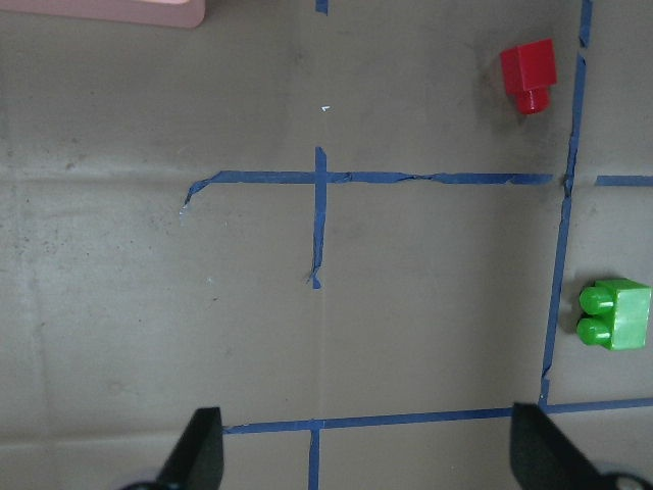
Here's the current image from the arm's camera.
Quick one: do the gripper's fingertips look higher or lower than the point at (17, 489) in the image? Higher
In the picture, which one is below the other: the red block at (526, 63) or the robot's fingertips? The robot's fingertips
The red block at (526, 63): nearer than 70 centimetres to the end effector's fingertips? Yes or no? Yes
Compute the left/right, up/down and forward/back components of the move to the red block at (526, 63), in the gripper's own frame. Right: 15.0 centimetres, then up: 18.0 centimetres, then forward: 25.0 centimetres
